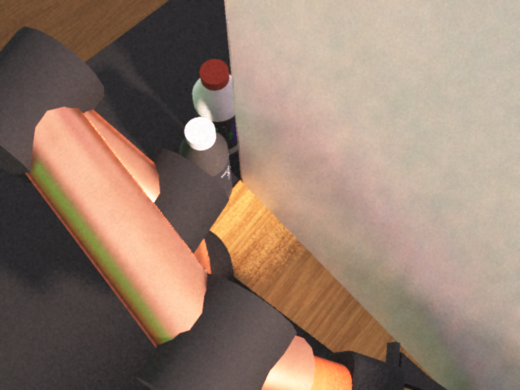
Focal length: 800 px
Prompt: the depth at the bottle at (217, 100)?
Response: about 84.2 centimeters

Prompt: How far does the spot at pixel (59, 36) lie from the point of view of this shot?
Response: about 210.3 centimeters

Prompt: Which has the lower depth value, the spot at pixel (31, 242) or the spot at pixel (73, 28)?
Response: the spot at pixel (31, 242)

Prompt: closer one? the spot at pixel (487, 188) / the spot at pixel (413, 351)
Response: the spot at pixel (487, 188)

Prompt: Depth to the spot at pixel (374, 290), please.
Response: about 80.6 centimeters

